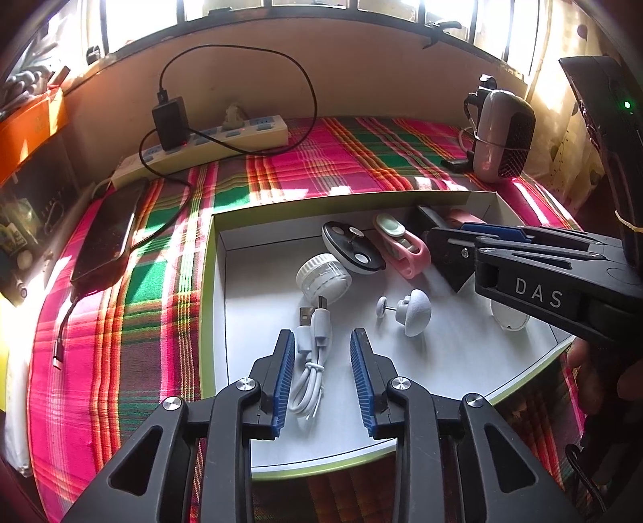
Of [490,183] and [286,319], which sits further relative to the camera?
[490,183]

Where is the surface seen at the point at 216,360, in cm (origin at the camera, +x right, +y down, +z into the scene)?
(-5.1, 4.2, 10.8)

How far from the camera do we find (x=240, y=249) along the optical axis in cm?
17.2

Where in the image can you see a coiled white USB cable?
(311, 362)

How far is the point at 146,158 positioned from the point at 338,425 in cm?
36.4

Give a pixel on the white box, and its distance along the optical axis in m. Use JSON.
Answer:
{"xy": [482, 198], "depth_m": 0.183}

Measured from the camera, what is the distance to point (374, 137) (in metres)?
0.326

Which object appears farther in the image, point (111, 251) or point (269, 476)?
point (111, 251)

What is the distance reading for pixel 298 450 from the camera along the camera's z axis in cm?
9.7

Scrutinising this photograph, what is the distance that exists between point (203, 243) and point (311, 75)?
0.343m

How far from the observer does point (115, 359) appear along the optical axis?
0.117 meters

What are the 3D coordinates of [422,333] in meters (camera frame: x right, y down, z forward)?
(0.061, 0.036, 0.137)

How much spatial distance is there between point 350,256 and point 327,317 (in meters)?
0.039

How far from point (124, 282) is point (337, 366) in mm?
176

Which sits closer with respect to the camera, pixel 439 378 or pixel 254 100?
pixel 439 378

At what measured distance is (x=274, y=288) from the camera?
0.154 metres

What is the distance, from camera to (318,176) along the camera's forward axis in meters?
0.244

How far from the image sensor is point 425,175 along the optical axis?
25.9cm

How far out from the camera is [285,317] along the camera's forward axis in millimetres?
142
